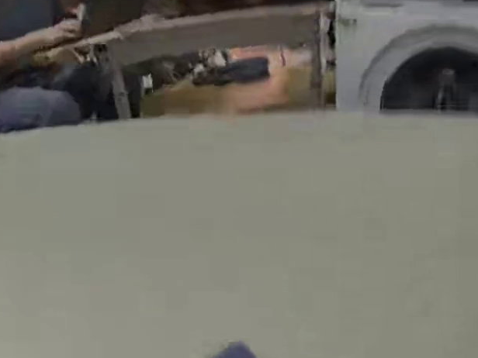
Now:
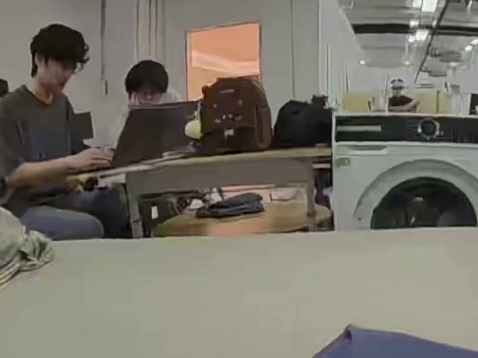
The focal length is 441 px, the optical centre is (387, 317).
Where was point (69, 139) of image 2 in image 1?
[51, 11]
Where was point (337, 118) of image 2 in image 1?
out of view
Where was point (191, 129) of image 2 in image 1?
out of view
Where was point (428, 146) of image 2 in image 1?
[458, 8]
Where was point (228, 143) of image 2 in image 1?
[213, 0]
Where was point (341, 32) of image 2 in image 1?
out of view
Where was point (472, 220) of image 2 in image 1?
out of view
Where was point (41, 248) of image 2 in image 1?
out of view
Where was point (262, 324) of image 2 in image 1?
[135, 285]
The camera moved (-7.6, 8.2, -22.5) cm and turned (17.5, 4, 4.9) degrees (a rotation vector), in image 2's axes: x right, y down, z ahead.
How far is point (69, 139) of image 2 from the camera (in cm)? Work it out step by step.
Match in image 1: (51, 11)
Lens distortion: too large to triangulate
Depth by eye ≈ 145.4 cm
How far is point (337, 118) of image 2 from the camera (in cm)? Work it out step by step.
Match in image 1: out of view, so can't triangulate
Depth by eye ≈ 125.7 cm
